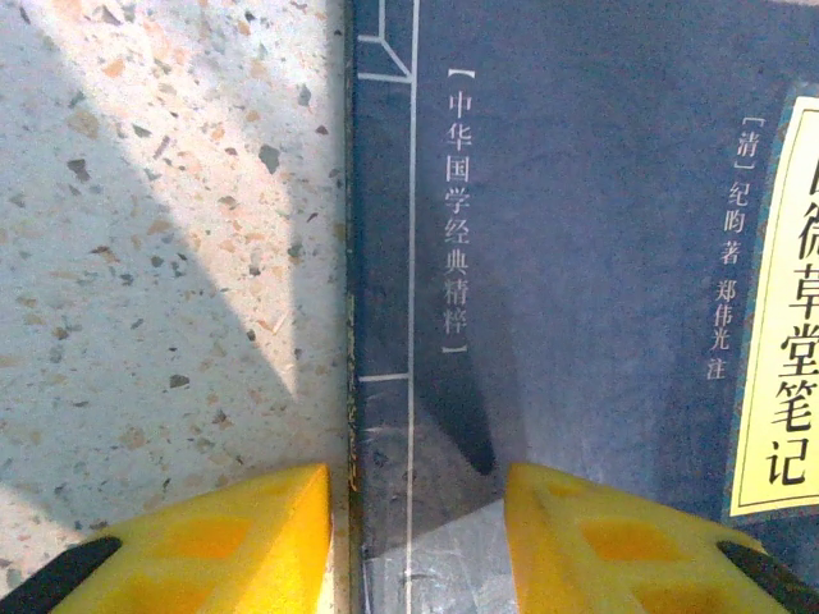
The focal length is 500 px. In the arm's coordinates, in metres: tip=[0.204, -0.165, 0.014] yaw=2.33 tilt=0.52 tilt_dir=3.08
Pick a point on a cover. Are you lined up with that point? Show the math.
Cover: at (589, 230)
Going straight down, the gripper lands at: (416, 489)
Offset right in the image ≈ 0.031 m
Offset up in the image ≈ 0.048 m
Image right, in the arm's axes = (cos(yaw), sin(yaw)) = (cos(2.33), sin(2.33)) = (-0.688, 0.725)
Image up, in the arm's axes = (-sin(yaw), cos(yaw)) = (-0.725, -0.688)
Move = offset right × image right + offset up × image up = 0.031 × (-0.688, 0.725) + 0.048 × (-0.725, -0.688) = (-0.056, -0.011) m
New position = tip + move = (0.204, -0.165) + (-0.056, -0.011) = (0.148, -0.176) m
Length of the move = √((-0.056)² + (-0.011)²) = 0.057 m
Lined up (within 0.02 m)? 0.057 ≥ 0.02, so no
